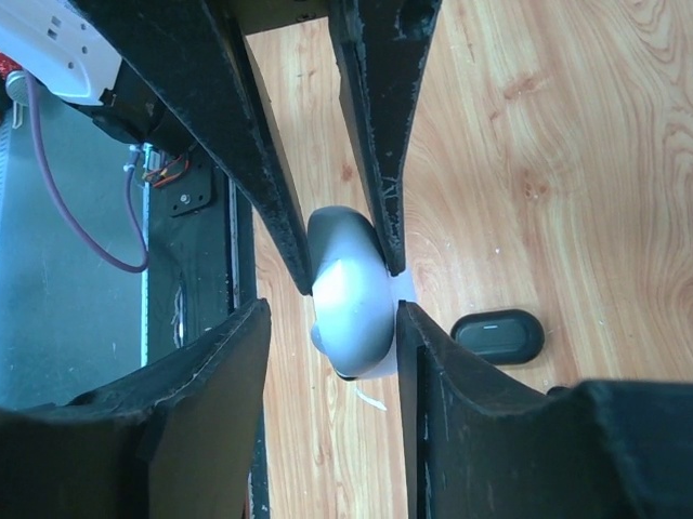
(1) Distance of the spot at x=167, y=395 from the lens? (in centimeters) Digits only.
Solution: 7.5
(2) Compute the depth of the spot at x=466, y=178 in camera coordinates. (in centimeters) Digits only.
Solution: 39.1
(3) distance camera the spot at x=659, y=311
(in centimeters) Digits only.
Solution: 30.8
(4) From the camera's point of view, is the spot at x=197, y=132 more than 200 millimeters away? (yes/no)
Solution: No.
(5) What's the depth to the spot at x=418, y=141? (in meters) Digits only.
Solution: 0.420
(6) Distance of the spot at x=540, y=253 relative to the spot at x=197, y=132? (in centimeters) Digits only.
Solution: 31.4
